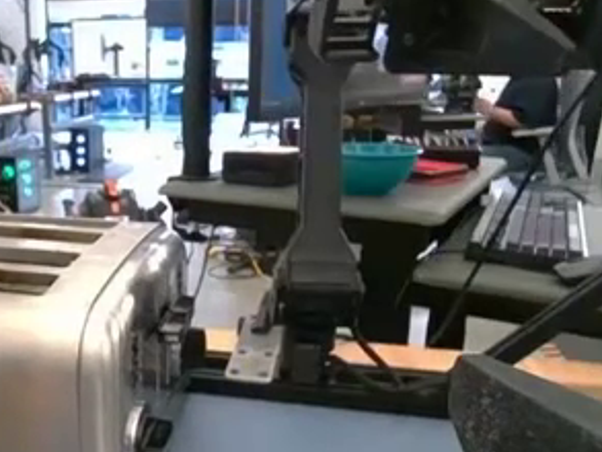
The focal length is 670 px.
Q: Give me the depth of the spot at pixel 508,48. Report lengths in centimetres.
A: 30.8 cm
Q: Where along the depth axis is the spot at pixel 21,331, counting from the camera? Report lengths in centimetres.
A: 42.2 cm
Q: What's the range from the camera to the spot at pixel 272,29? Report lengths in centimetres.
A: 95.7 cm
